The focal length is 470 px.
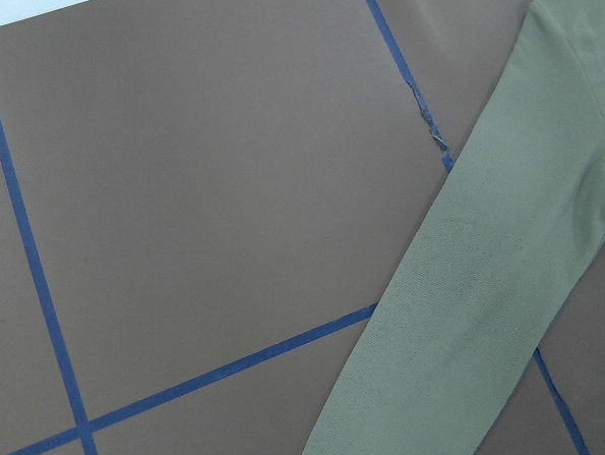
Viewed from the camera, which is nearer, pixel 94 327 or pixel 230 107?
pixel 94 327

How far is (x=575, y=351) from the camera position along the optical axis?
17.39 inches

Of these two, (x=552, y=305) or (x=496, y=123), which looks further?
(x=496, y=123)

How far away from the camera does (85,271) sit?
433mm

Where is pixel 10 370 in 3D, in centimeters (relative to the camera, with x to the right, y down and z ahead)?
(-25.3, 12.4, 41.2)

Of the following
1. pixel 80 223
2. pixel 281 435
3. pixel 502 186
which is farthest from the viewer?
pixel 502 186

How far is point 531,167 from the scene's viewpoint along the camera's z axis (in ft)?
1.57

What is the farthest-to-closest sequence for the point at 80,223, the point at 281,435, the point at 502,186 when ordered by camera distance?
the point at 502,186 > the point at 80,223 > the point at 281,435

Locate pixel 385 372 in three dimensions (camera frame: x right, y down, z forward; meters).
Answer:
(0.076, 0.131, 0.428)

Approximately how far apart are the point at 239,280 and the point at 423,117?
24.9cm

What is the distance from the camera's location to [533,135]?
0.49m

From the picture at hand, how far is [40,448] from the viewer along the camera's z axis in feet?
1.31

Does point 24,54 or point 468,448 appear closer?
point 468,448

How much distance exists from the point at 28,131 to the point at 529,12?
0.54 m

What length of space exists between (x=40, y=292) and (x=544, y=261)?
47.3cm

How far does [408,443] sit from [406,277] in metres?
0.15

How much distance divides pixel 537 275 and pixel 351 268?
18.2 cm

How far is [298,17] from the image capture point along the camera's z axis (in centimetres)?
50.1

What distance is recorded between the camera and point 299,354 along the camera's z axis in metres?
0.43

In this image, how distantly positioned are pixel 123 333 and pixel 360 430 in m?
0.23

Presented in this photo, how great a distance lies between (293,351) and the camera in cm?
42.8

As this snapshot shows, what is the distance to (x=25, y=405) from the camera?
1.334 feet

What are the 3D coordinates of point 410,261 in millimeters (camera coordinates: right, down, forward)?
(103, 32, 451)
